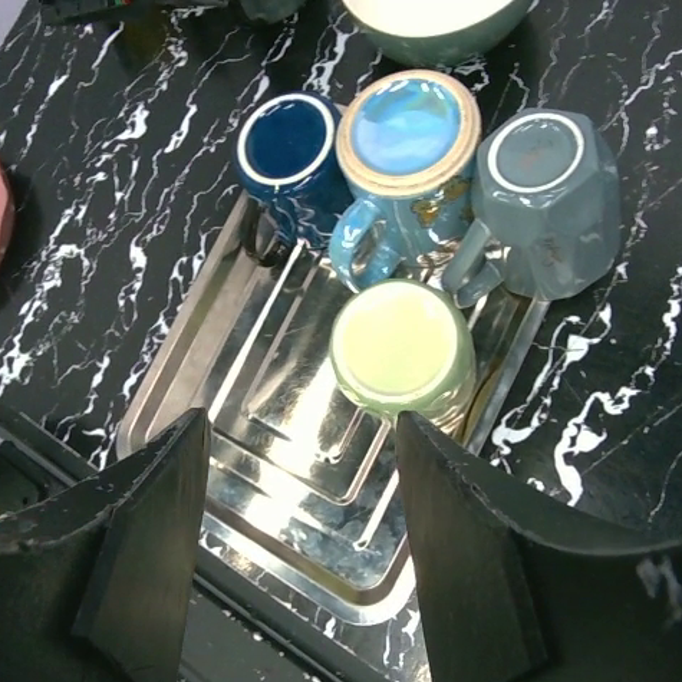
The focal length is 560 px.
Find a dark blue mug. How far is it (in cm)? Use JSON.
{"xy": [285, 147], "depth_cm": 38.3}
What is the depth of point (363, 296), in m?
0.33
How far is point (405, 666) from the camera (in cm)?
36.6
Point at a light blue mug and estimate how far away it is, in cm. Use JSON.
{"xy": [409, 132], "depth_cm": 32.2}
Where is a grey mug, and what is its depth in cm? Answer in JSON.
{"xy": [547, 178], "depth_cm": 28.4}
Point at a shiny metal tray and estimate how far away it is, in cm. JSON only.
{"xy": [305, 480], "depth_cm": 41.2}
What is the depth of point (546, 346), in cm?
38.3
